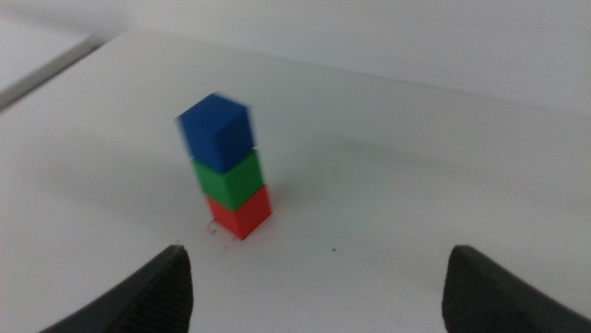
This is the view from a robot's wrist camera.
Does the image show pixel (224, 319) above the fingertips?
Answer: No.
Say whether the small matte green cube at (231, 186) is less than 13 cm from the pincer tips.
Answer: no
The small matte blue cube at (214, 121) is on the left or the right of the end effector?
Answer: Left, that's it.
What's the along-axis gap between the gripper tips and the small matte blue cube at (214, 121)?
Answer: Approximately 28 cm.
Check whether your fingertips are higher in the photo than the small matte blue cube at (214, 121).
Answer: No.
